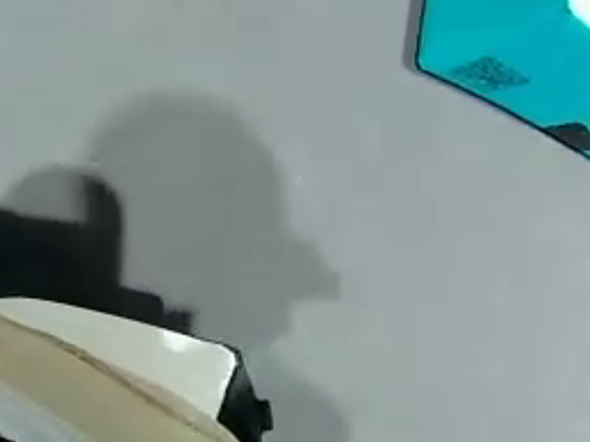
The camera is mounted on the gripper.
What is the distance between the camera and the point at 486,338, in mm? 352 millimetres
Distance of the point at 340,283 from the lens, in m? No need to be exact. 0.31 metres
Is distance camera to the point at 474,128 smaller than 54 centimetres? Yes
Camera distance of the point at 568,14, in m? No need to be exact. 0.20 metres
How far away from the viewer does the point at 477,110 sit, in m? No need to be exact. 0.35 metres
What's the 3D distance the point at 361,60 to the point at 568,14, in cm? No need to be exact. 15 centimetres
